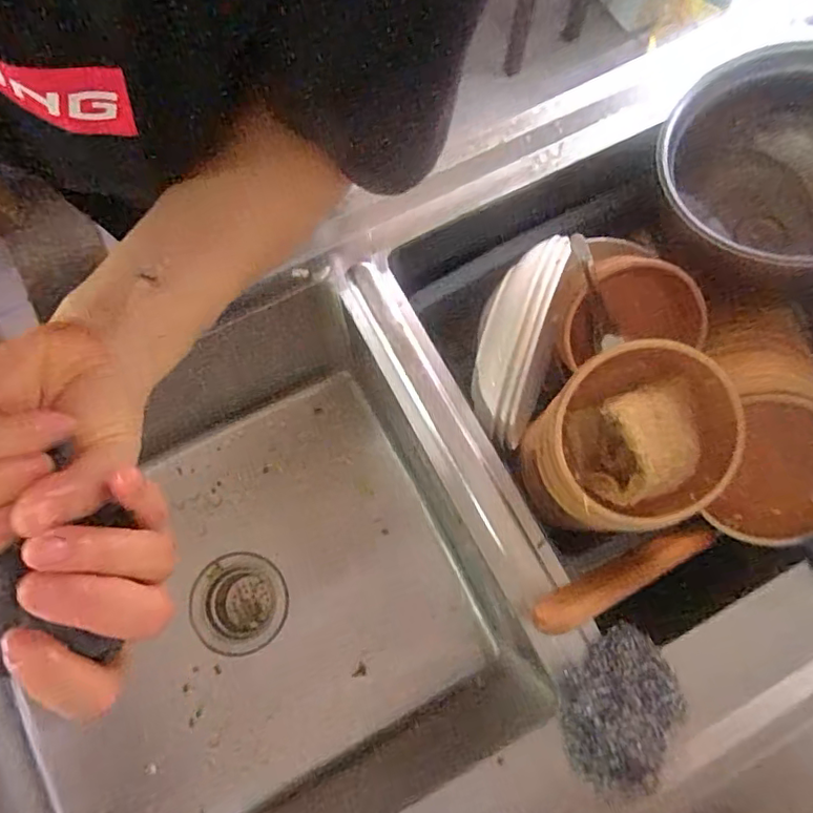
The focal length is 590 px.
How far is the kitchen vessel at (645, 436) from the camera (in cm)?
43.7
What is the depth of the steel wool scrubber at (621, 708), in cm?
41.9
